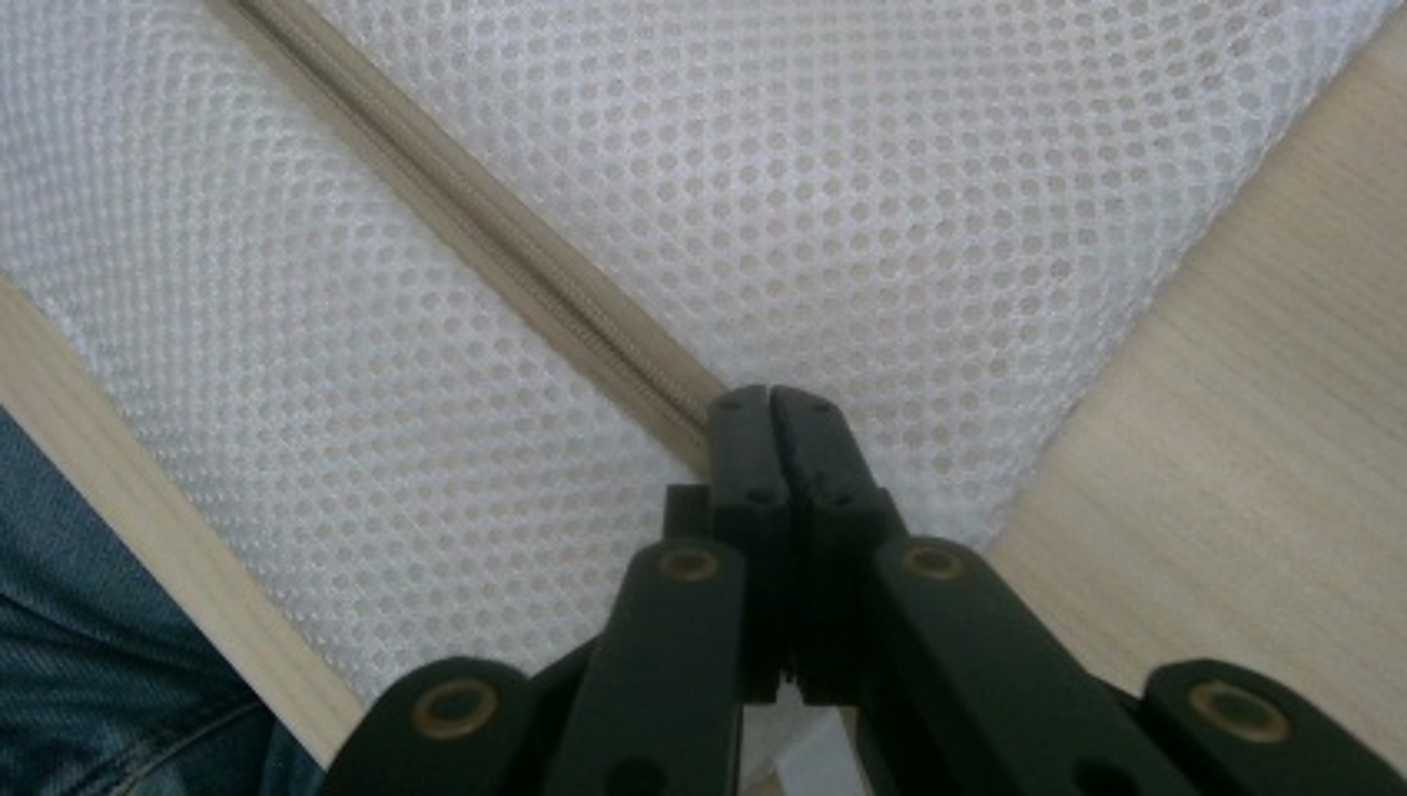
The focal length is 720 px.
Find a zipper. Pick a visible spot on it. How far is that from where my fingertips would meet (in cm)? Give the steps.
Where the fingertips would meet: pixel (759, 439), depth ≈ 11.2 cm
Zipper: pixel (549, 283), depth ≈ 9.9 cm
Forward = object depth - fingertip depth = 9.9 - 11.2 = -1.3 cm
Right of the fingertips ≈ -3.0 cm
Down from the fingertips ≈ -2.2 cm
Distance = √(forward² + right² + down²) = √((-1.3)² + (-3.0)² + (-2.2)²) = 3.9 cm
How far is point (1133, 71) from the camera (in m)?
0.110
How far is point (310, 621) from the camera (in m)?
0.100
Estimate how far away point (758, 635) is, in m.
0.071
